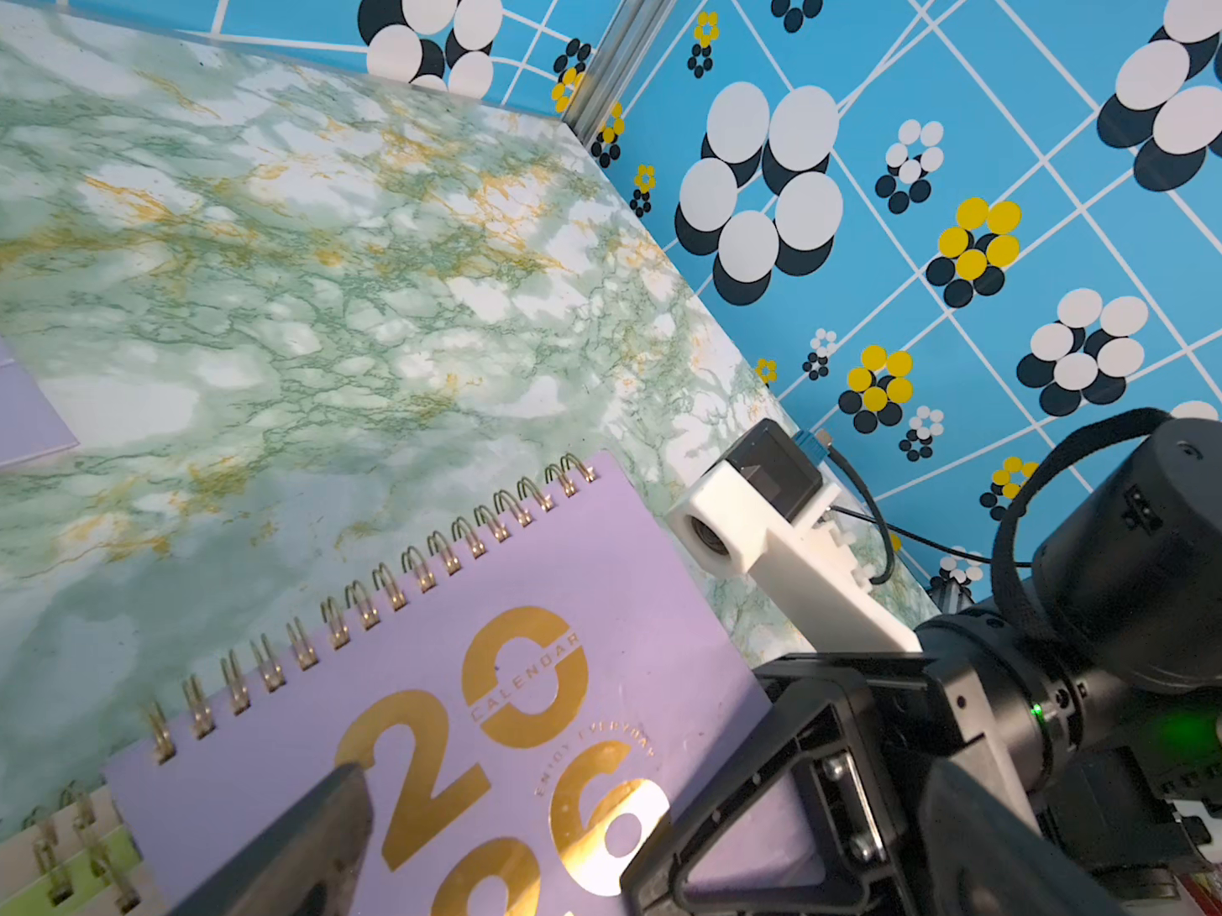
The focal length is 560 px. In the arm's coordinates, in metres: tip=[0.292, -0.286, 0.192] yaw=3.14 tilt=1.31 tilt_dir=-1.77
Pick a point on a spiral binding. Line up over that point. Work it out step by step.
Spiral binding: at (270, 680)
Where the gripper would land: (449, 879)
Error right in the picture ≈ -0.055 m
Error up in the picture ≈ 0.035 m
Picture right, in the arm's axes = (cos(yaw), sin(yaw)) = (cos(3.14), sin(3.14)) = (-1.000, 0.002)
Picture up, in the arm's axes = (-sin(yaw), cos(yaw)) = (-0.002, -1.000)
Move = error right · picture right + error up · picture up = -0.055 · (-1.000, 0.002) + 0.035 · (-0.002, -1.000) = (0.055, -0.035) m
Goal = tip + move = (0.292, -0.286) + (0.055, -0.035) = (0.347, -0.321) m
Distance to move = √(0.055² + (-0.035)²) = 0.065 m
Lined up before moving (within 0.02 m)? 0.065 ≥ 0.02, so no
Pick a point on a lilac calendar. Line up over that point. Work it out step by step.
Lilac calendar: at (538, 694)
Where the gripper would land: (449, 879)
Error right in the picture ≈ 0.009 m
Error up in the picture ≈ 0.040 m
Picture right, in the arm's axes = (cos(yaw), sin(yaw)) = (cos(3.14), sin(3.14)) = (-1.000, 0.002)
Picture up, in the arm's axes = (-sin(yaw), cos(yaw)) = (-0.002, -1.000)
Move = error right · picture right + error up · picture up = 0.009 · (-1.000, 0.002) + 0.040 · (-0.002, -1.000) = (-0.009, -0.040) m
Goal = tip + move = (0.292, -0.286) + (-0.009, -0.040) = (0.283, -0.326) m
Distance to move = √((-0.009)² + (-0.040)²) = 0.041 m
Lined up before moving (within 0.02 m)? 0.041 ≥ 0.02, so no
